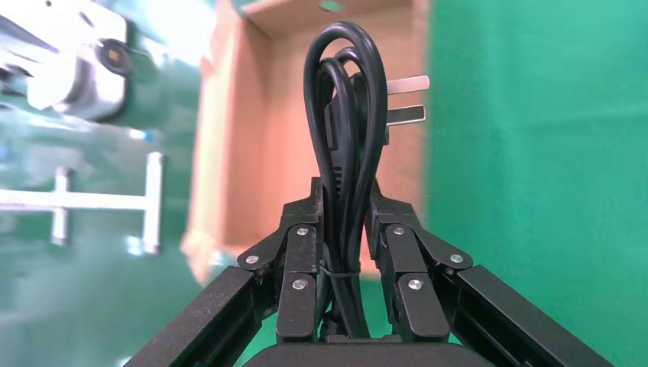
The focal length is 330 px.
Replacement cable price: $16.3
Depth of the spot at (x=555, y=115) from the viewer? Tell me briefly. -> 8.5 in from the camera.
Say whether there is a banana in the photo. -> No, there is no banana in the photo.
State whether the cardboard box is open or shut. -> Open
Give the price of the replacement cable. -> $16.3
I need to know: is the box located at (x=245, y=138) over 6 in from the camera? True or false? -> true
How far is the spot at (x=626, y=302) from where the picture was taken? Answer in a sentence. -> The camera is 7.5 in from the spot at (x=626, y=302).
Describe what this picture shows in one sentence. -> A black gripper holds a bundled black power cable with a plug above a green surface, with an open cardboard box behind it and blurry white and metallic objects to the left.
